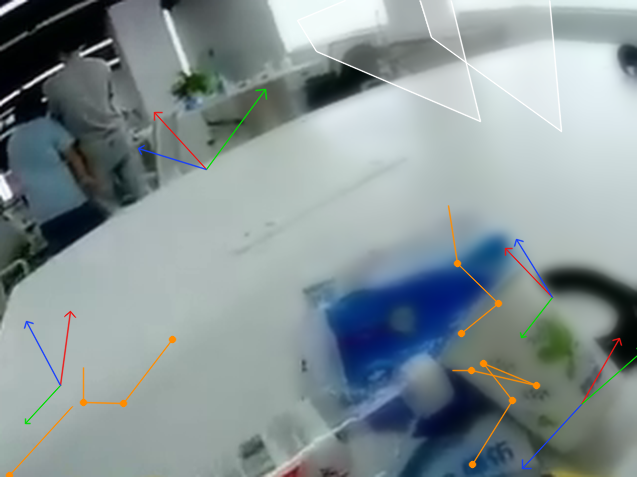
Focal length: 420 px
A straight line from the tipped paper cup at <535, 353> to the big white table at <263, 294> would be 289 mm long.
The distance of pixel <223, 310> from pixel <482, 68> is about 1147 mm.
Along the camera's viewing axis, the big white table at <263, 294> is 409 mm out.
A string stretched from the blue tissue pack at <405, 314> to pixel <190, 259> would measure 368 mm.
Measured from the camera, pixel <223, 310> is 408 mm away.
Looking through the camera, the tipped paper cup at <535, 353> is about 162 mm away.
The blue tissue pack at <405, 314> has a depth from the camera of 260 mm.
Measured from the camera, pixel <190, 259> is 547 mm away.
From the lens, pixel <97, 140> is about 2250 mm away.
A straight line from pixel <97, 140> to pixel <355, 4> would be 2401 mm long.
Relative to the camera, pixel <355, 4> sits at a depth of 3265 mm.
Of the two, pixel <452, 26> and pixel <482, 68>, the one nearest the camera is pixel <482, 68>.
